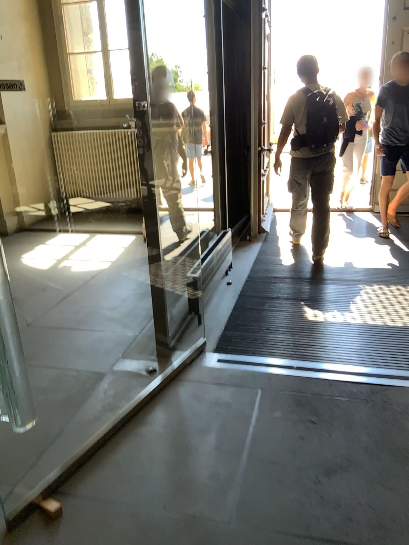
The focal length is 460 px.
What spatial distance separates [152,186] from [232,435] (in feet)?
4.29

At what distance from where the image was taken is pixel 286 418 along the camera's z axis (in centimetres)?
221

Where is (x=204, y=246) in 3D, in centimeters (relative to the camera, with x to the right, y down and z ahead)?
(0, -20, 348)

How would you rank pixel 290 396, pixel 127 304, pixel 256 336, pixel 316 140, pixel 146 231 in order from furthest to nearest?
1. pixel 316 140
2. pixel 127 304
3. pixel 256 336
4. pixel 146 231
5. pixel 290 396

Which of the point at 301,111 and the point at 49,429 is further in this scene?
the point at 301,111

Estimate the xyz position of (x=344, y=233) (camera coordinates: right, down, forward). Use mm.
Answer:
(1511, -423, 4990)

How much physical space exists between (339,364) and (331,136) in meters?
2.14

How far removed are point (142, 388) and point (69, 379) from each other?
0.44 metres

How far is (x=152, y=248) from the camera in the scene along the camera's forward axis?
101 inches

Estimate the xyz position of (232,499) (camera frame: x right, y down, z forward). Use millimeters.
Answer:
(106, 860, 1760)

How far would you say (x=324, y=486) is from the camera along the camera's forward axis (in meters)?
1.81

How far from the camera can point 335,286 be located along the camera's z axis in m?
3.69

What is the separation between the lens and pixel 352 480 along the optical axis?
1.83m

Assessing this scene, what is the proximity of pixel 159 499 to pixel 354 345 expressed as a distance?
159 centimetres

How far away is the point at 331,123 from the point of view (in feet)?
12.8

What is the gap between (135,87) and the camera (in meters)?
2.32

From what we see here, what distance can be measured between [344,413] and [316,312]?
1.15 meters

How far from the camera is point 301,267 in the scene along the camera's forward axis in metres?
4.13

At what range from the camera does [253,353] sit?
2.81 meters

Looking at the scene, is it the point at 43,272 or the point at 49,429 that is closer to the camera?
the point at 49,429

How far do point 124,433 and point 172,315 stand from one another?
4.02 feet

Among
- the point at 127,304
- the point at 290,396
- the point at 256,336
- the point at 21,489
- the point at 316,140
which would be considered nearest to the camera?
the point at 21,489

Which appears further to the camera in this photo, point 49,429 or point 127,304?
point 127,304
